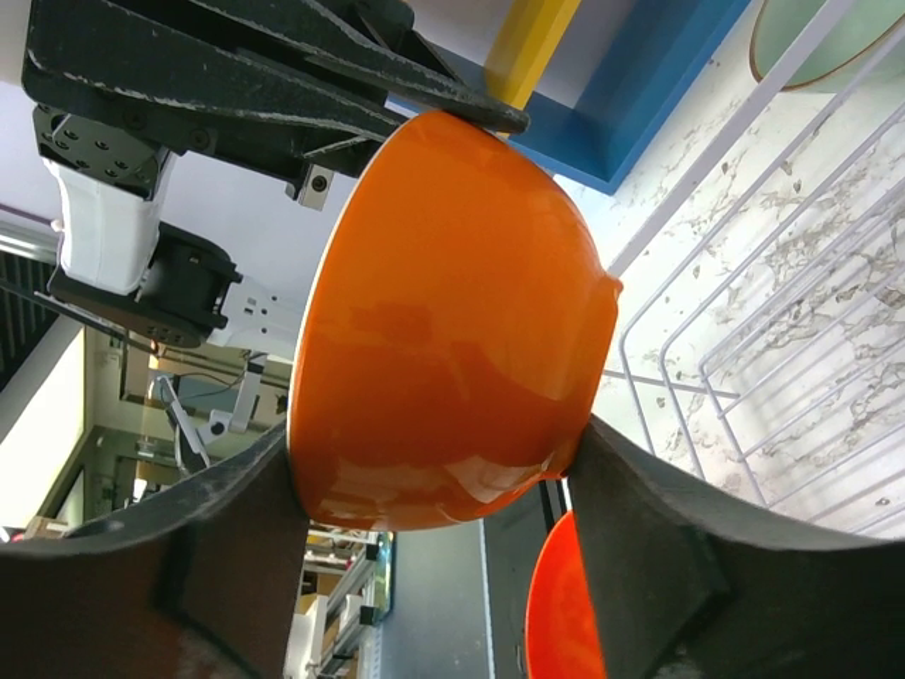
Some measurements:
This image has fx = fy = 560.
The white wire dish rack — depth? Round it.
About 33 cm.
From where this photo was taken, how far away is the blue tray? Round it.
It's 56 cm away.
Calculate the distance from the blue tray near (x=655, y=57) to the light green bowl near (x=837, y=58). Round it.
Straight line: 23 cm.
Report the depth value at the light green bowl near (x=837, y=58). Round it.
I'd estimate 36 cm.
